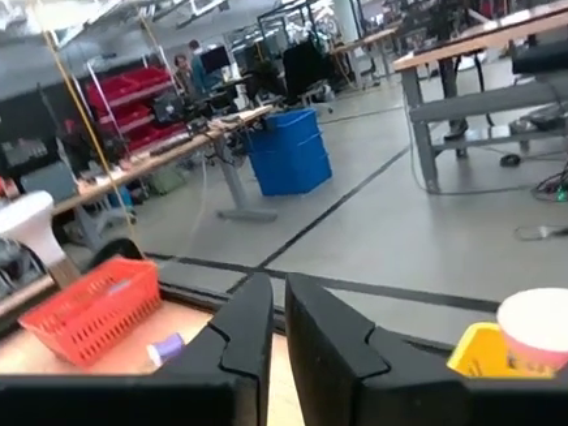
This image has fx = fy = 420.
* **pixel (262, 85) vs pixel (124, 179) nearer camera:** Pixel (124, 179).
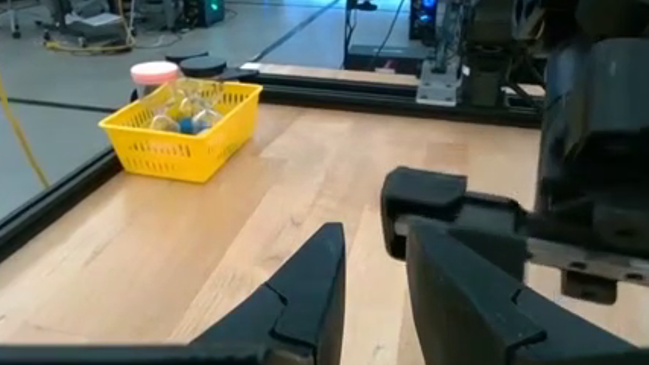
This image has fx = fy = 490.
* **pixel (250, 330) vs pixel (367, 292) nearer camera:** Pixel (250, 330).
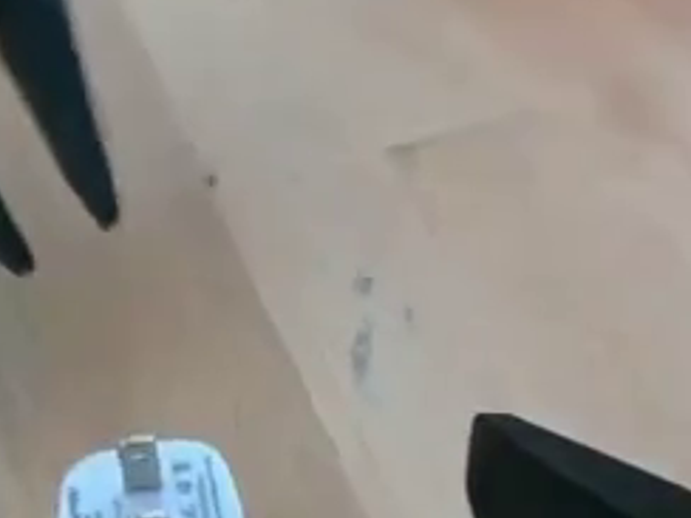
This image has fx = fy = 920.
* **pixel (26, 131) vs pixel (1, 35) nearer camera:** Pixel (1, 35).
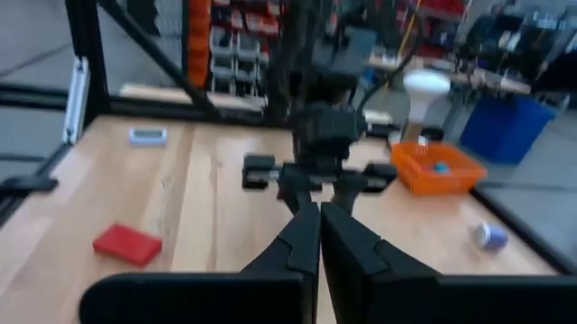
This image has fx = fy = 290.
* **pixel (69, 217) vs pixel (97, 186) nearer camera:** Pixel (69, 217).
